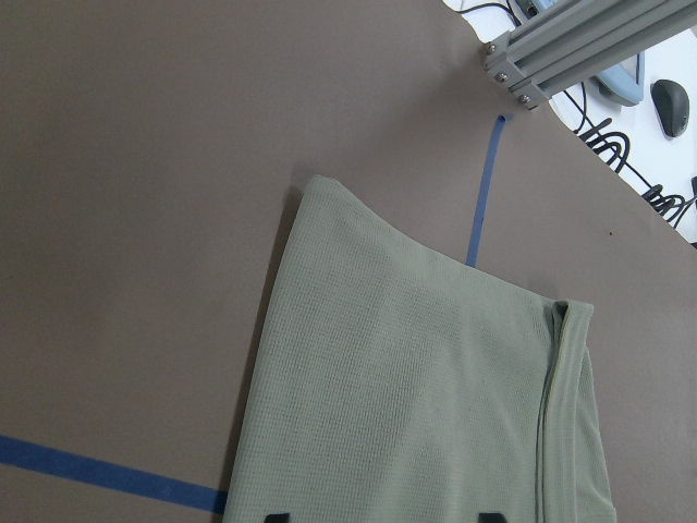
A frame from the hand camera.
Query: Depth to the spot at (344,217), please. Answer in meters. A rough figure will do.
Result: 0.33 m
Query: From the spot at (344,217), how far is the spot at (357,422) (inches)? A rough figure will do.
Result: 5 in
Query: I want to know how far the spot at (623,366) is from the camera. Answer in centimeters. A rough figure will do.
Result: 49 cm
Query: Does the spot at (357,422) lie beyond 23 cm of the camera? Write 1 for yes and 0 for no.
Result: 1
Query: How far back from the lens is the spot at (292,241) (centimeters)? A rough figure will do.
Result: 30 cm
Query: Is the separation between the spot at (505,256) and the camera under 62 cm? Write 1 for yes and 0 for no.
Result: 1
